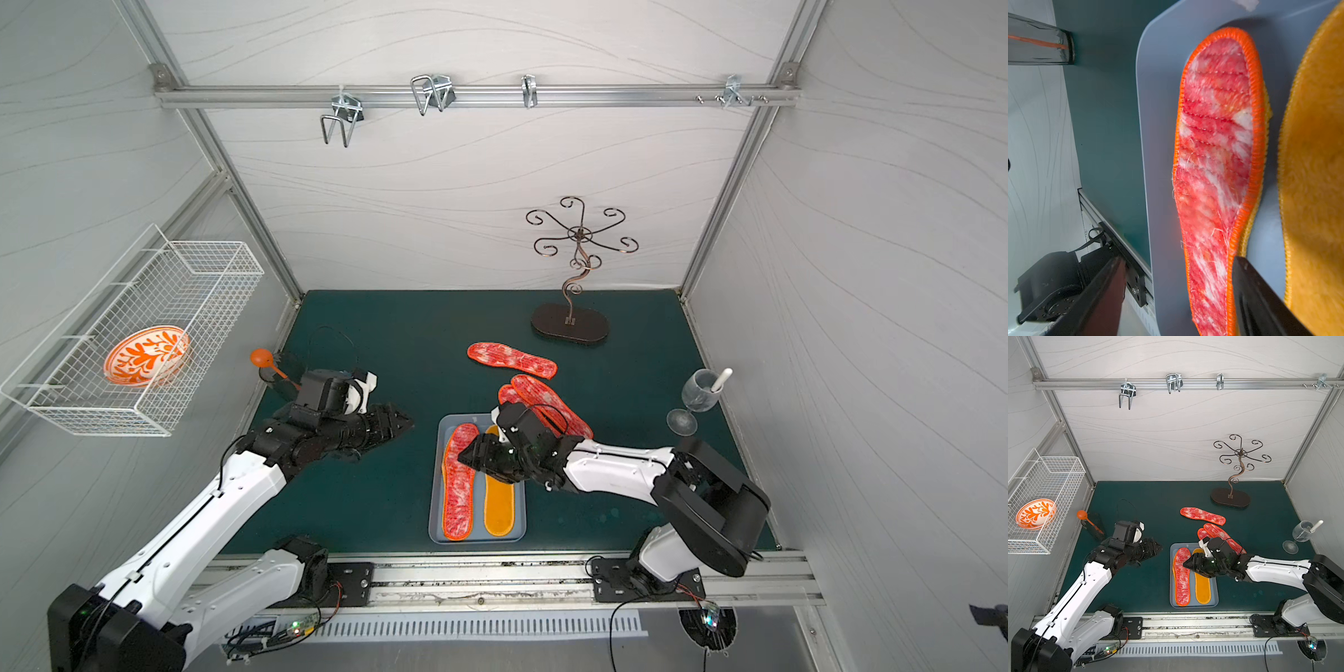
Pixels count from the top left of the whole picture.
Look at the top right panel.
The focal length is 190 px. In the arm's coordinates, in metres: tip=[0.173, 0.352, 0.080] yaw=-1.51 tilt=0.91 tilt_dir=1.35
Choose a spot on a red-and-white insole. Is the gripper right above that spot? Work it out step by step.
Red-and-white insole: at (1216, 160)
Spot straight below the gripper: (1226, 237)
Gap right in the image ≈ -0.012 m
Gap up in the image ≈ 0.046 m
Image right, in the arm's axes = (cos(yaw), sin(yaw)) = (cos(-1.51), sin(-1.51)) = (0.061, -0.998)
Image up, in the arm's axes = (-sin(yaw), cos(yaw)) = (0.998, 0.061)
Move = gap right × image right + gap up × image up = -0.012 × (0.061, -0.998) + 0.046 × (0.998, 0.061) = (0.045, 0.015) m
Target = tip + move = (0.173, 0.352) + (0.045, 0.015) = (0.218, 0.367) m
Length of the move = √(0.045² + 0.015²) = 0.047 m
Lined up (within 0.02 m)? 0.047 ≥ 0.02, so no
